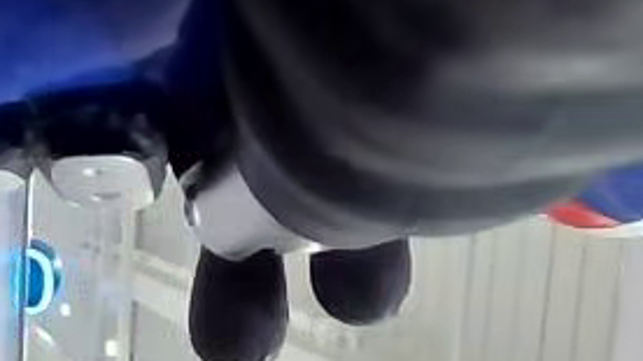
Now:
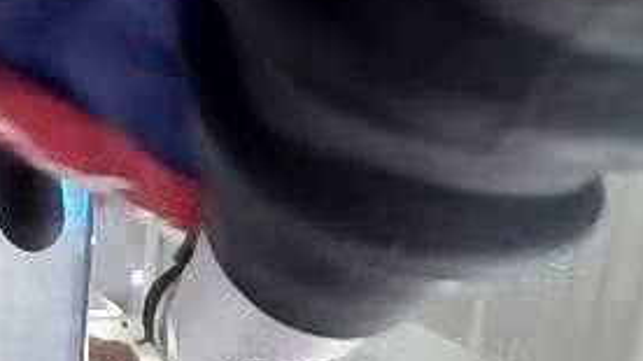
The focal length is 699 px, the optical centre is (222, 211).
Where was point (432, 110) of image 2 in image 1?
on the gripper
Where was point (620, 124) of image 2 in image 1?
on the gripper
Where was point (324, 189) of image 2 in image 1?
on the gripper
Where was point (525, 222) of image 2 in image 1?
on the gripper
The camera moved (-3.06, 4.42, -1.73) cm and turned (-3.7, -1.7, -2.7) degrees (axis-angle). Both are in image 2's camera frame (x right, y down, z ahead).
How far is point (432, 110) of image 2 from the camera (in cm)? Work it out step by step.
Match in image 1: it moves with the camera, so can't triangulate
Depth ≈ 6.2 cm
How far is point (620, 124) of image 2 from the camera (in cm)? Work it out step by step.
Match in image 1: it moves with the camera, so can't triangulate
Depth ≈ 6.3 cm
